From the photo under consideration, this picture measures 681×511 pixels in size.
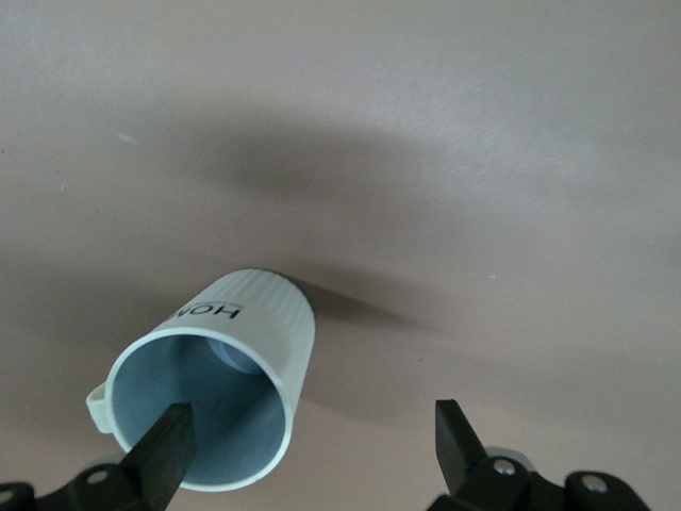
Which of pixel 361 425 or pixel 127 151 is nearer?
pixel 127 151

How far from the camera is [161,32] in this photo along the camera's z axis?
0.728 feet

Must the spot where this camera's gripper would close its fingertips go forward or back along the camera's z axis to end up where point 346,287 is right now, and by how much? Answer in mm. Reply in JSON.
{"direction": "forward", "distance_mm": 85}

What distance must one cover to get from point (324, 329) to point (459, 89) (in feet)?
0.517

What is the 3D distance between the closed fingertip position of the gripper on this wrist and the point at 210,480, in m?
0.063

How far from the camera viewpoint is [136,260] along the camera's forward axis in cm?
25.9

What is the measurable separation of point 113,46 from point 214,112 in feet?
0.217

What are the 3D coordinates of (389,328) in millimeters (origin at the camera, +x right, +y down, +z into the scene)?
(29, 44, 253)

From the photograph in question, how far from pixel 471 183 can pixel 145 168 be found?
189 mm

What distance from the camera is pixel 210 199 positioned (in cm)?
24.4

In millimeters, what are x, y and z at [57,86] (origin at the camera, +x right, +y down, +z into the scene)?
(-165, -98, 235)

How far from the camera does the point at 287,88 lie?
22.3 centimetres

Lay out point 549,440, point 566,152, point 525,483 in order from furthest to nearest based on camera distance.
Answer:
point 549,440, point 566,152, point 525,483

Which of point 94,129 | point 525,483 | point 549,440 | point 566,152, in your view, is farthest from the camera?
point 549,440

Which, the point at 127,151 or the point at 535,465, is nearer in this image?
the point at 127,151

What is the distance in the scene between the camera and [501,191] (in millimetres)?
225

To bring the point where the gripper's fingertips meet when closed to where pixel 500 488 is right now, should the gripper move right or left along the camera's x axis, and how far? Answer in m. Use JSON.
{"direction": "right", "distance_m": 0.048}

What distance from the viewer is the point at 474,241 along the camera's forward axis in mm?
234

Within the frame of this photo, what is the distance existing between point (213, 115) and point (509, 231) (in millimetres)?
178

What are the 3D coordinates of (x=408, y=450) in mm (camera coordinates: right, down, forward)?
(44, 130, 275)

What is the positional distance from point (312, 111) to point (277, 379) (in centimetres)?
14.2

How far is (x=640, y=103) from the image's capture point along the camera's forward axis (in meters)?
0.207

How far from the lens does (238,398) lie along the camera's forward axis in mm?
239

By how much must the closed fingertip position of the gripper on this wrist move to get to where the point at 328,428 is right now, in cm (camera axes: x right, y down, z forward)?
(0.1, 5.6, 11.3)

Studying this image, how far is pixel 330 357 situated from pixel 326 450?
7.2 centimetres

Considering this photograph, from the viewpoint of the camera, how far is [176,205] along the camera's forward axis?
0.247 metres

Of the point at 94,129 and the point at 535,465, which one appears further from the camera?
the point at 535,465
